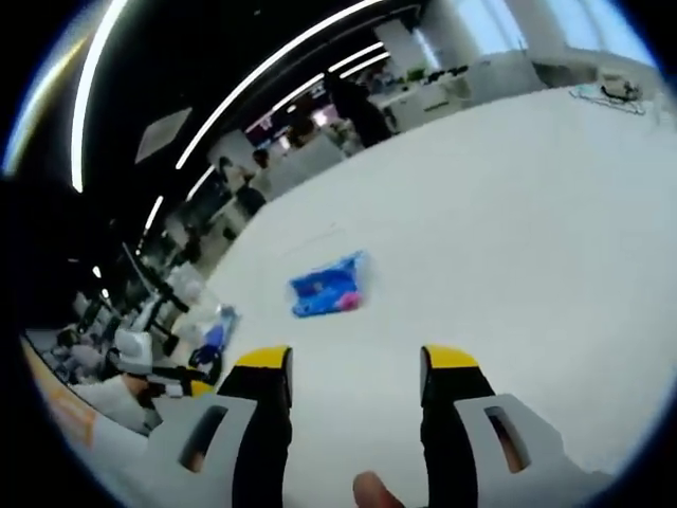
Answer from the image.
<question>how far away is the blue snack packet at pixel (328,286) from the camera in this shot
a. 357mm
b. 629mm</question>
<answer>a</answer>
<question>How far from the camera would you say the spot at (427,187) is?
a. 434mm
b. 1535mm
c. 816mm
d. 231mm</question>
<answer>a</answer>
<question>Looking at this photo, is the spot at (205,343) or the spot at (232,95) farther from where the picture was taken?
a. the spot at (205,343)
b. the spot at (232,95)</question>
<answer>b</answer>
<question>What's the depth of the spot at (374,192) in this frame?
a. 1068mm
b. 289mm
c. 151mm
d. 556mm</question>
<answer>d</answer>
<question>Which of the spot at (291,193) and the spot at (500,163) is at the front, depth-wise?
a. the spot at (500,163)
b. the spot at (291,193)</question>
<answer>a</answer>
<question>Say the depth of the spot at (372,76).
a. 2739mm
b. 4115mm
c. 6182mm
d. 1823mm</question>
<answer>b</answer>
